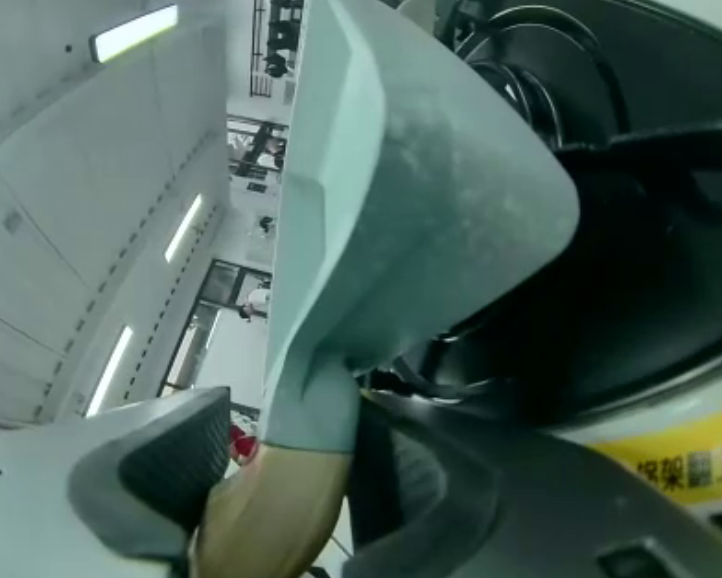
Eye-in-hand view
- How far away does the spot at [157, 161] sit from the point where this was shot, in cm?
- 245.6 cm
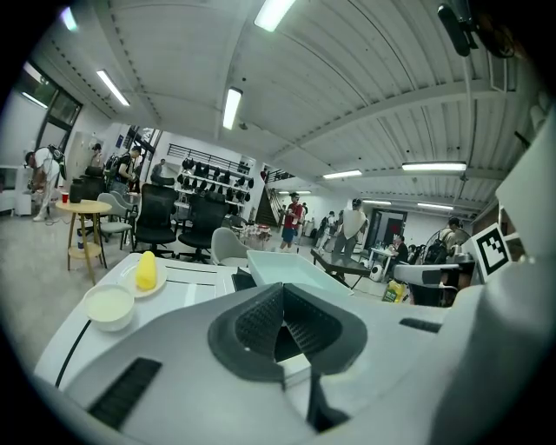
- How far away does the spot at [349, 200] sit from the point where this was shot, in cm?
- 442.4 cm
